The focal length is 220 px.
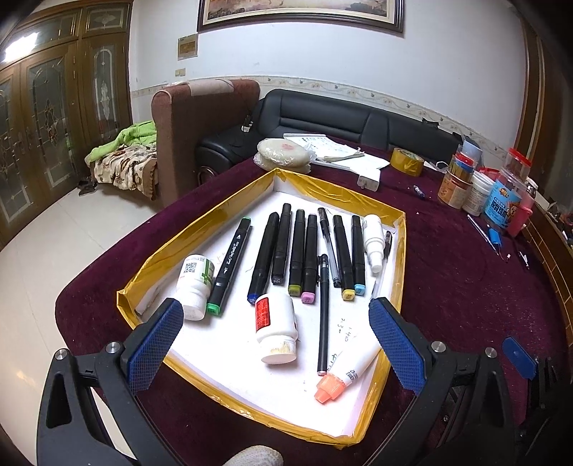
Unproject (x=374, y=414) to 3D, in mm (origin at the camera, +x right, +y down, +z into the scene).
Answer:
(84, 151, 127)

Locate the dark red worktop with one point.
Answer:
(465, 286)

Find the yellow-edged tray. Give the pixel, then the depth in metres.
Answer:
(200, 229), 0.248 metres

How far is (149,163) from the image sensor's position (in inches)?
52.00

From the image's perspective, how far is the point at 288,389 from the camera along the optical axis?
0.147 m

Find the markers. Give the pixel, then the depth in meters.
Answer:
[297,251], 0.254 meters

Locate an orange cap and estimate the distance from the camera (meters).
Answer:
(331,388), 0.134 meters

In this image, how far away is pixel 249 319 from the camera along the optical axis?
196 mm

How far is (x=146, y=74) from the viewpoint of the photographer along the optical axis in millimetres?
1951

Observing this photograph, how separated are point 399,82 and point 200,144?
1.538m

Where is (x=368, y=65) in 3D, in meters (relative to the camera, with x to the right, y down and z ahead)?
(0.713, -1.298, 1.201)

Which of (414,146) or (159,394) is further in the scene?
(414,146)

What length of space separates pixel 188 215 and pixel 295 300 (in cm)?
20.0

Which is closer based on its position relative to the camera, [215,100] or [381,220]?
[381,220]

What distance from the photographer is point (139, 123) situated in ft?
5.767

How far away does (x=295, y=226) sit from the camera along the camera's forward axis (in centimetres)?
29.2

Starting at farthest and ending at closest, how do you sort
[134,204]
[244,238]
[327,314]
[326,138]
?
[134,204], [326,138], [244,238], [327,314]

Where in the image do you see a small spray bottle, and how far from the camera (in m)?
(372, 240), 0.265 m

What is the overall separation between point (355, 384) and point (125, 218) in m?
1.884

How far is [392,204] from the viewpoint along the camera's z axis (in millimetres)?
397

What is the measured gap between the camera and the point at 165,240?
0.865ft

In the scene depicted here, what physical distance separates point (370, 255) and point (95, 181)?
271.3 cm

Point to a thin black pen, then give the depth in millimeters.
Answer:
[323, 315], 198 millimeters
